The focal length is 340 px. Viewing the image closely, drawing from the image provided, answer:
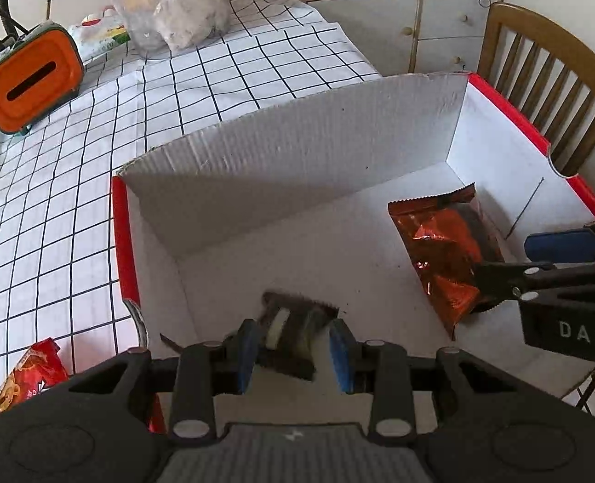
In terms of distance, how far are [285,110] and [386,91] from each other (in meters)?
0.077

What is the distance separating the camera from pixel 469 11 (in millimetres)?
667

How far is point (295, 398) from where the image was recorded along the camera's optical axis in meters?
0.213

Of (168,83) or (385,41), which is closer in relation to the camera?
(168,83)

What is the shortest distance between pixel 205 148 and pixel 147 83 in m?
0.349

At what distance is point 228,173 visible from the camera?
233 millimetres

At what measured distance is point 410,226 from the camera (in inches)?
8.84

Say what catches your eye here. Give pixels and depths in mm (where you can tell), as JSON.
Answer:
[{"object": "shiny red-orange foil bag", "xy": [444, 252], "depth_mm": 210}, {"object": "orange tissue box", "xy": [30, 82], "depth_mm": 392}, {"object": "dark snack packet", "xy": [292, 335]}]

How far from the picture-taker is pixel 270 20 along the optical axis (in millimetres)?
541

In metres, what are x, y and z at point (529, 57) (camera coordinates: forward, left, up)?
(0.658, -0.614, 0.490)

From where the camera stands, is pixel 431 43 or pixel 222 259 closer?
pixel 222 259

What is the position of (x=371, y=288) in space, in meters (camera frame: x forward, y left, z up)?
(0.256, -0.056, -0.036)

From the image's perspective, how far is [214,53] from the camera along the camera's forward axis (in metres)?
0.483

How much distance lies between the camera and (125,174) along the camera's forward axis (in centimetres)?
19.7

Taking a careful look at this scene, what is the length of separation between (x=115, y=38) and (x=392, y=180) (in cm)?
66.7

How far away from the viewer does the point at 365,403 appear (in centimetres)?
21.1

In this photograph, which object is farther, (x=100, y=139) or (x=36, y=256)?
(x=100, y=139)

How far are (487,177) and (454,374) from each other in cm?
24.0
